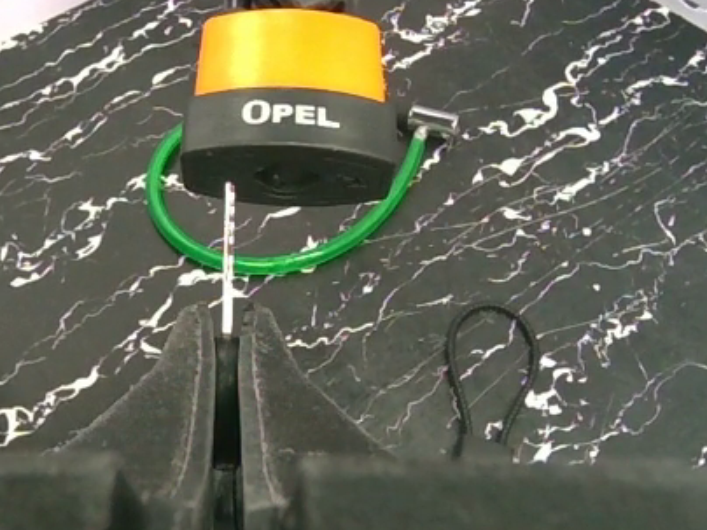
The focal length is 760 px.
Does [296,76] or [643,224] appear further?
[643,224]

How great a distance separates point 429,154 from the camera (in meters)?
0.638

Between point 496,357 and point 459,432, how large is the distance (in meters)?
0.062

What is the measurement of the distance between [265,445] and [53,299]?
514 mm

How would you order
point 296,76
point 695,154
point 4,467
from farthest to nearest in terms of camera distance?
point 695,154 → point 296,76 → point 4,467

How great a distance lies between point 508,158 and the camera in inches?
25.14

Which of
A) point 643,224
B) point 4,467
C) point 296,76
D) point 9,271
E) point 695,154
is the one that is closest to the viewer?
point 4,467

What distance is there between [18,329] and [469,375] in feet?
1.062

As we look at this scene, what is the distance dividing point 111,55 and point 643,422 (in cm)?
54.1

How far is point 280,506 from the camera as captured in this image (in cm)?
4.2

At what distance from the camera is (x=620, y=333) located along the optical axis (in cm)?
55.5

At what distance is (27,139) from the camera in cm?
63.5

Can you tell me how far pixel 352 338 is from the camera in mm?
543

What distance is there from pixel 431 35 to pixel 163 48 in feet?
0.832

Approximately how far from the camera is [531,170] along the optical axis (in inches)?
24.86

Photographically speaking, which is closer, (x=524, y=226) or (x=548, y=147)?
(x=524, y=226)

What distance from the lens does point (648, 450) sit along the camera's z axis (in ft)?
1.673

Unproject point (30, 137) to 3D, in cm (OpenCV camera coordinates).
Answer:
(-28.7, -11.3, 63.6)

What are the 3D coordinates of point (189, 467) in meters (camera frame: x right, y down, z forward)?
(-0.016, 0.020, 0.073)

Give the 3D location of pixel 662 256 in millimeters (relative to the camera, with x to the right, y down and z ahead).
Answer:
(221, -7, 591)

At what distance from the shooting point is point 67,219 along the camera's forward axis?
1.932 ft

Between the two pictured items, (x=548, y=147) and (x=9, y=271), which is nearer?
(x=9, y=271)

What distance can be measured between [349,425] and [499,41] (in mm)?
678
